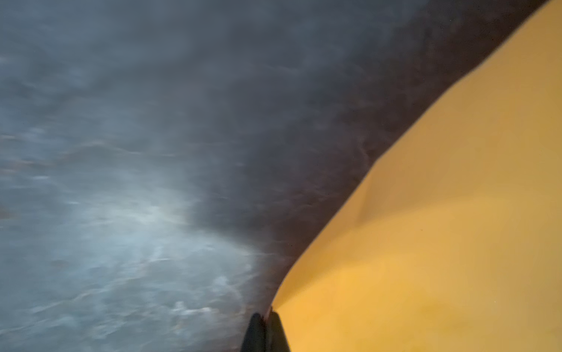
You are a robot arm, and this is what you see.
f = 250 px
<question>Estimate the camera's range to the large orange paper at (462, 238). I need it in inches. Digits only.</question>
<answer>4.9</answer>
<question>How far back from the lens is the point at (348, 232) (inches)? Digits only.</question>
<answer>4.7</answer>
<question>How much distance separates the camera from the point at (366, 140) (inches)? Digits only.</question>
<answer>4.1</answer>
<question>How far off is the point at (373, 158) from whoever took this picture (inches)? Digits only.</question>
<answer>4.3</answer>
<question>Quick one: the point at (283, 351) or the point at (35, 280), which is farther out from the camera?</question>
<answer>point at (35, 280)</answer>
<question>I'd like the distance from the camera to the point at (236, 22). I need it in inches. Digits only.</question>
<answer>3.2</answer>
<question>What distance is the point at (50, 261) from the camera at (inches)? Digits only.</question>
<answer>4.0</answer>
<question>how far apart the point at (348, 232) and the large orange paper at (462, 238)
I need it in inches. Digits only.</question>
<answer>2.2</answer>
